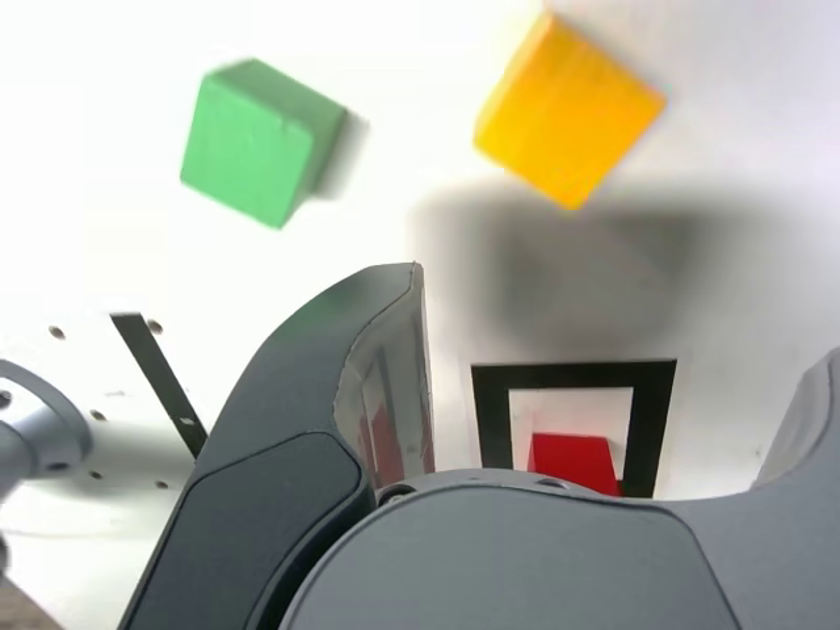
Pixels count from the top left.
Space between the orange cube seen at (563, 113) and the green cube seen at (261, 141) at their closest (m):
0.050
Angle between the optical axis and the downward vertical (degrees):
36
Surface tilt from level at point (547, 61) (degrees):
3
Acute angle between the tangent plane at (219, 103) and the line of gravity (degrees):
88
